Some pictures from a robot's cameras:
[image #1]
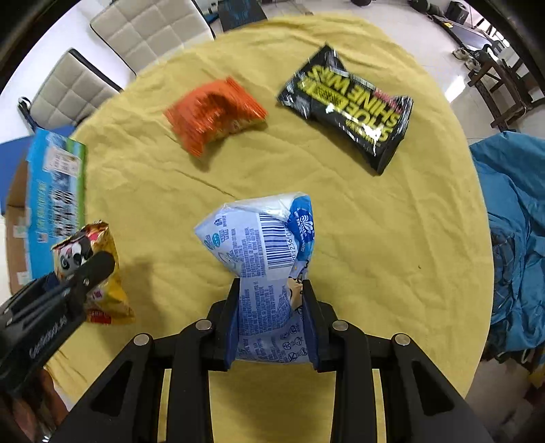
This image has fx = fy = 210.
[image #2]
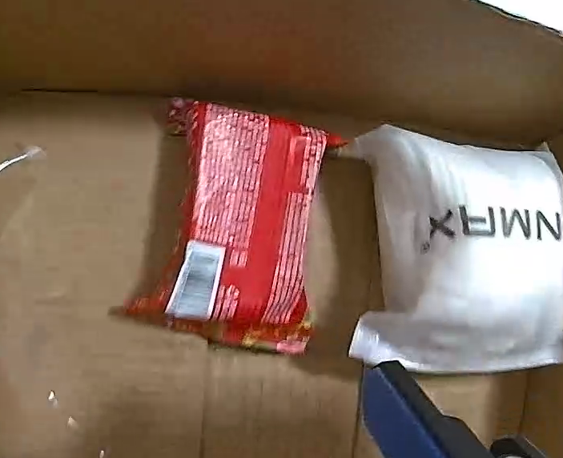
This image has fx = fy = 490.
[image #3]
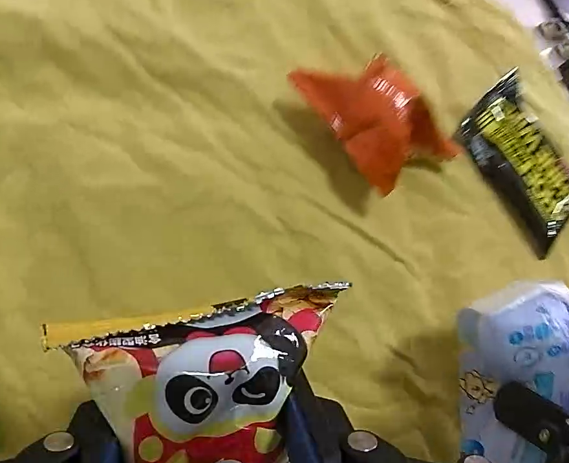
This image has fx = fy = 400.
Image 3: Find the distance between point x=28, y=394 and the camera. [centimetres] Roughly 16.0 cm from the viewpoint.
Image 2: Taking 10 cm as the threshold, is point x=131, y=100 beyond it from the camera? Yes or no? Yes
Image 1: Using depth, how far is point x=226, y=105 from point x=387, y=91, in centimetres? Somewhere around 14.5 cm.
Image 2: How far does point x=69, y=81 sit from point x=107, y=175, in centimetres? About 5.2 cm.
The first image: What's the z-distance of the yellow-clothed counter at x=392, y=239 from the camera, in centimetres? Its depth is about 13.6 cm.
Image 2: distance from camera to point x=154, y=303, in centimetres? It's about 22.3 cm away.
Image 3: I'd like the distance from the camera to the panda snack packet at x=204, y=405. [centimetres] Somewhere near 7.9 cm.
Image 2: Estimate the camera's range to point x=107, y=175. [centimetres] Its depth is about 22.5 cm.
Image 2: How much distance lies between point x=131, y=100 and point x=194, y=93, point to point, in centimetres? Roughly 3.2 cm.
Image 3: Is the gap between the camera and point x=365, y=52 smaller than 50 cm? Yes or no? Yes
